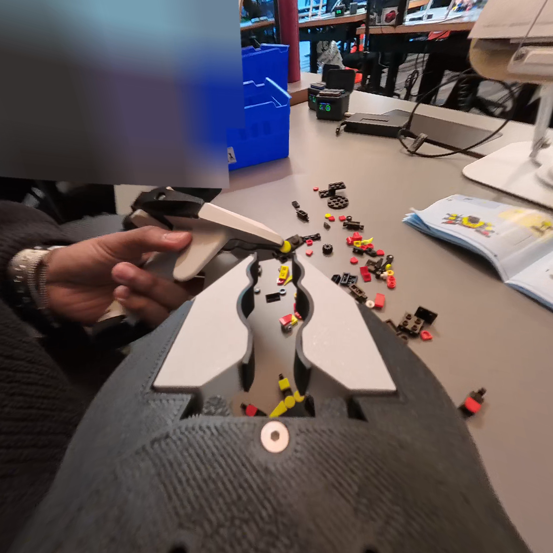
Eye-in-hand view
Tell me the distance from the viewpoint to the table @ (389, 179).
about 38.7 centimetres
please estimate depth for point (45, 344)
about 20.9 centimetres
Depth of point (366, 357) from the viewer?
about 7.2 centimetres
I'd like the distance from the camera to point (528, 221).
about 25.7 centimetres
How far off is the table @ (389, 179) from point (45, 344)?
about 48.8 centimetres
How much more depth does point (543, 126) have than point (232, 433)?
about 27.1 centimetres
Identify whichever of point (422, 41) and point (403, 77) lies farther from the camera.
point (403, 77)
